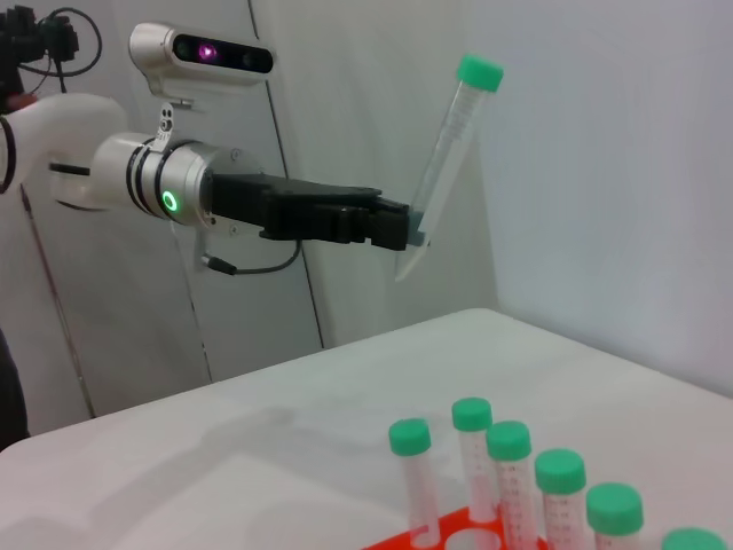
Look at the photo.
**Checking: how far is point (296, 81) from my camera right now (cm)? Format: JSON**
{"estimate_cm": 177.9}

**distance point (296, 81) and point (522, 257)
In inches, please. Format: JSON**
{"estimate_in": 42.7}

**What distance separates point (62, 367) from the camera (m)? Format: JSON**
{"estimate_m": 2.036}

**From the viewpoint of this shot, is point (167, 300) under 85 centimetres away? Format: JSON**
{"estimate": false}

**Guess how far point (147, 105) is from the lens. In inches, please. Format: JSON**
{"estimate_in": 74.5}

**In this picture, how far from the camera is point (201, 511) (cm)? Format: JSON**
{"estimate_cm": 57.7}

